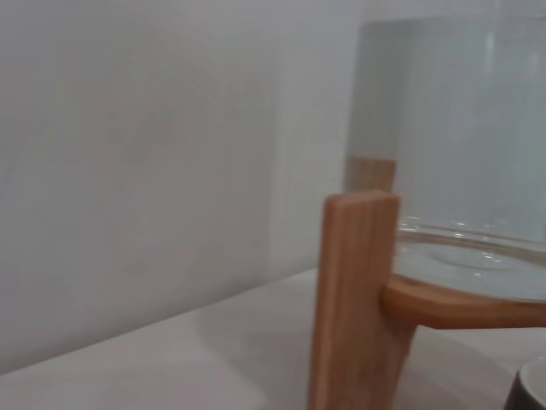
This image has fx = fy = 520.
[INFO] camera depth of the spot at pixel 200,13 (centimetres): 36.7
[INFO] Distance (the spot at pixel 342,377, the spot at pixel 316,350) (centimetres): 1.9
[INFO] sensor-to-spot at pixel 173,15 distance (centimetres): 35.3
[INFO] the spot at pixel 201,16 → the spot at pixel 200,13 length (centimetres): 0.3
[INFO] point-to-point distance the spot at pixel 216,111–the spot at pixel 477,278 (centimetres): 23.7
[INFO] the spot at pixel 201,16 or the spot at pixel 316,350 nearer camera: spot at pixel 316,350
[INFO] closest between the spot at pixel 342,377 and the spot at pixel 216,111: spot at pixel 342,377
